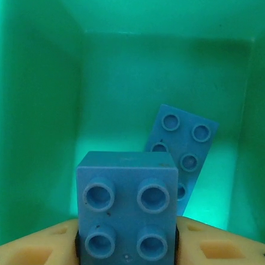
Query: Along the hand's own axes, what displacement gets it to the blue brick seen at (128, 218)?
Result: right: 0 millimeters; up: 18 millimeters; back: 13 millimeters
